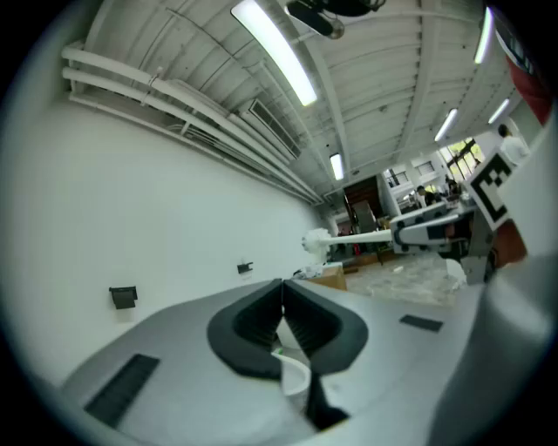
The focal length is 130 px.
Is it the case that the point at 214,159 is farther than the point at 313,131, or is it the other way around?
the point at 313,131

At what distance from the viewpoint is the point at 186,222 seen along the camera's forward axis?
104.9 cm

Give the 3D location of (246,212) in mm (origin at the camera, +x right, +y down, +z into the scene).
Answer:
(-483, -138, 1804)

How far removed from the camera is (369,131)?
6.805 feet

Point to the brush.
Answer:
[318, 243]

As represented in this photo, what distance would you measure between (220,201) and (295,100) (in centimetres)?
165.4

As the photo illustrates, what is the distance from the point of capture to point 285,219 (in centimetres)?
266.9

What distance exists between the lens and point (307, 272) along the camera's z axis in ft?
6.932

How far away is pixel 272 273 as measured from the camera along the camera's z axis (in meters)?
1.800

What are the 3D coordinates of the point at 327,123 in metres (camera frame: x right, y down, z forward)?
(0.777, -1.654, 1.829)

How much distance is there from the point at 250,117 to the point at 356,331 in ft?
5.769

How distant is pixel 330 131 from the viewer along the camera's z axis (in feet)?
6.564

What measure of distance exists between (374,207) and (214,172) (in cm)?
474.6

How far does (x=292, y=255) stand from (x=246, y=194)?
137.5 cm

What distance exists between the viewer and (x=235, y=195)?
1735mm

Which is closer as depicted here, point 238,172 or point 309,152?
point 238,172

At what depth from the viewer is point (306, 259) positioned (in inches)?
112.27

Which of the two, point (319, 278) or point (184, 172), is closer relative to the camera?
point (184, 172)
